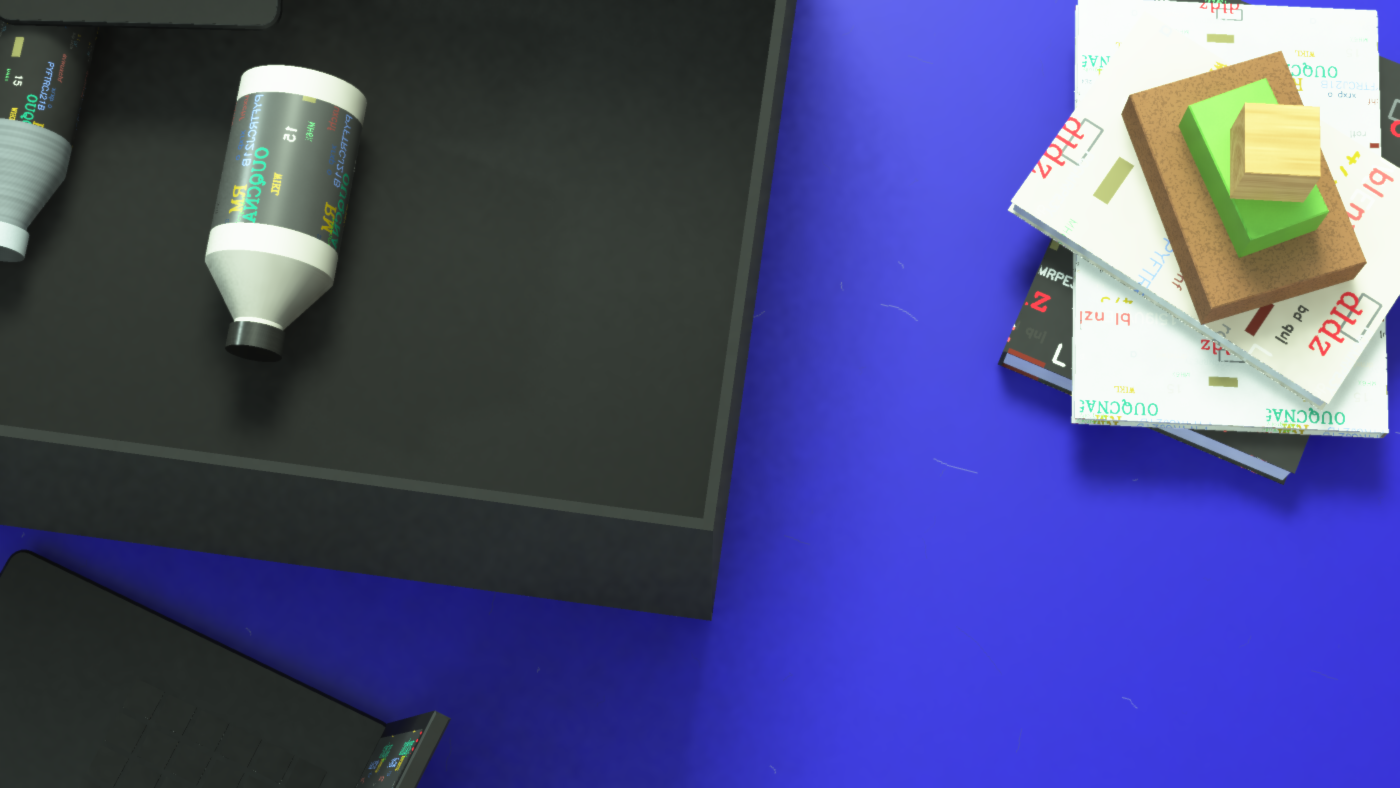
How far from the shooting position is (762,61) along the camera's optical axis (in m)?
1.373

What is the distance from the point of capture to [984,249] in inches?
53.01

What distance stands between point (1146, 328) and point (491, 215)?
360 mm

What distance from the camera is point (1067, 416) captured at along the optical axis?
52.00 inches

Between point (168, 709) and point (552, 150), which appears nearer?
point (168, 709)

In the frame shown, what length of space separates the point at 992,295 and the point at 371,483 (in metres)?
0.408

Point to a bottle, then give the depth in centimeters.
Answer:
[282, 201], 128.0 centimeters

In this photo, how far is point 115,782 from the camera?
4.121 feet

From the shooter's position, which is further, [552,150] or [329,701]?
[552,150]

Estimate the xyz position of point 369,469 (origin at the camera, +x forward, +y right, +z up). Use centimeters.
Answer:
(131.1, -17.6, -4.0)

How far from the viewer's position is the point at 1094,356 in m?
1.290

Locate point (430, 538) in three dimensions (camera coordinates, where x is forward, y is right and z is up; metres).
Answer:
(1.182, -0.130, -0.070)

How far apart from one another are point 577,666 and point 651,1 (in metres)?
0.379

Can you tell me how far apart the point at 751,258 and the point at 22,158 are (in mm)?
428

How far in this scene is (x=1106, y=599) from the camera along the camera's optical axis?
129.4 cm

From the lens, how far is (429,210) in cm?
135.0

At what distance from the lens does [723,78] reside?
4.497 ft
